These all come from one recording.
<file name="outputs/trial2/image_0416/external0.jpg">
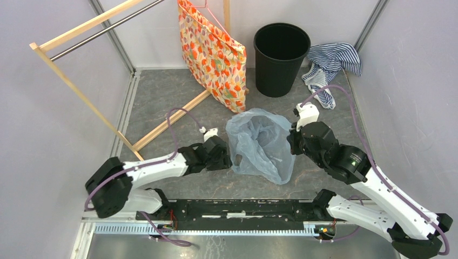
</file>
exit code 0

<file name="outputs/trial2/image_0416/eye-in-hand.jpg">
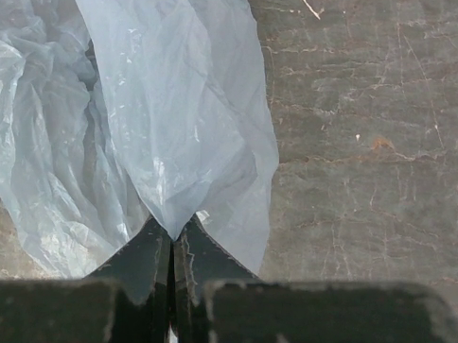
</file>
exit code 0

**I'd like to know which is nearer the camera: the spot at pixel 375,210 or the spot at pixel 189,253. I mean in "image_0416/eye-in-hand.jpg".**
spot at pixel 189,253

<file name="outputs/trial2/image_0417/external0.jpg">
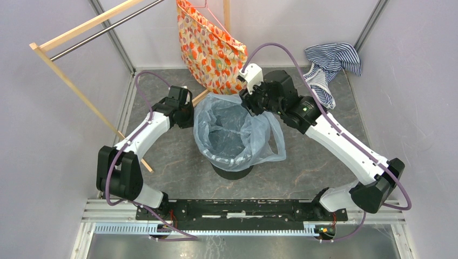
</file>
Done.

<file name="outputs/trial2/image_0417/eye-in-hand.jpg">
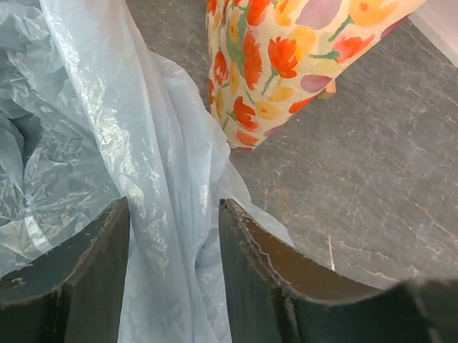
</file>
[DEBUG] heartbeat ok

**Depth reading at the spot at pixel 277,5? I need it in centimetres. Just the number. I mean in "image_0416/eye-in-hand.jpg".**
40.7

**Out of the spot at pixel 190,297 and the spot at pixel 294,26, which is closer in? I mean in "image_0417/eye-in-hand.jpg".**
spot at pixel 190,297

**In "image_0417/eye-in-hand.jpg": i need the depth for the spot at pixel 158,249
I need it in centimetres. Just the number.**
14.6

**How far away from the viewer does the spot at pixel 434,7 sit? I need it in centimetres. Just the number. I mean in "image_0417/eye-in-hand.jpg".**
55.8

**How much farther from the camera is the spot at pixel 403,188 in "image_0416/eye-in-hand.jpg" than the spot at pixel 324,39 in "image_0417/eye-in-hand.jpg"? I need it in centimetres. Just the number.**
16.4

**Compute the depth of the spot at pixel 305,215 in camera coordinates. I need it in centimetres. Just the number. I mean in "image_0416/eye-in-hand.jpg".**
38.7

